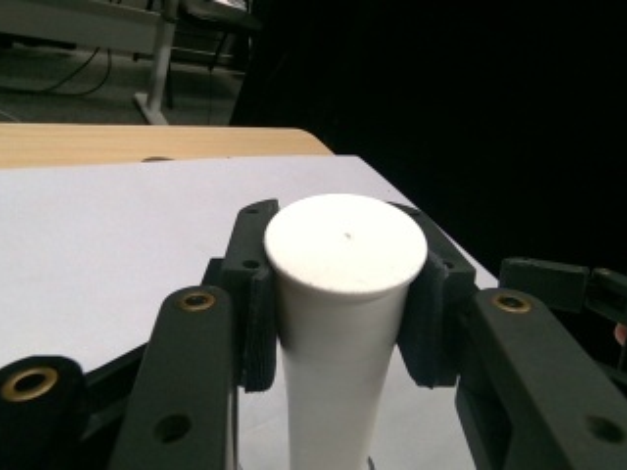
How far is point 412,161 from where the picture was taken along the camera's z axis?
3.549 ft

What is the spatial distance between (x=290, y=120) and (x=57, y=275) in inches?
46.34

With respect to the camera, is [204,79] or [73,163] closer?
[73,163]

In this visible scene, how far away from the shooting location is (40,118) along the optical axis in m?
1.430

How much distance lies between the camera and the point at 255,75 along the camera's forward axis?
4.412ft

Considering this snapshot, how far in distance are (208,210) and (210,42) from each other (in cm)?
218.0

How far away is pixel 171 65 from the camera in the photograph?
2.193 metres

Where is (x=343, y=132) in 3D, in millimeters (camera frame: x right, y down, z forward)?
(87, -298, 1237)

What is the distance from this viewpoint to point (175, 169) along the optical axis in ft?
1.221

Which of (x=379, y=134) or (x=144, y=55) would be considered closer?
(x=379, y=134)

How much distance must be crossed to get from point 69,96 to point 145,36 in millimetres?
383

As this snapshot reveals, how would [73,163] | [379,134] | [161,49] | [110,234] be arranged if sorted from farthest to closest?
1. [161,49]
2. [379,134]
3. [73,163]
4. [110,234]

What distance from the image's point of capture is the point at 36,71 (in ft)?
5.378

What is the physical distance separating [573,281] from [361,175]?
31.7 cm

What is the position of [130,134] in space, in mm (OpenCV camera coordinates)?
(-187, -103, 428)

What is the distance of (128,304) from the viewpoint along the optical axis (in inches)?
9.84

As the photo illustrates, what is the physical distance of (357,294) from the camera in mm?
76

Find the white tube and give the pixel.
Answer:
(341,324)
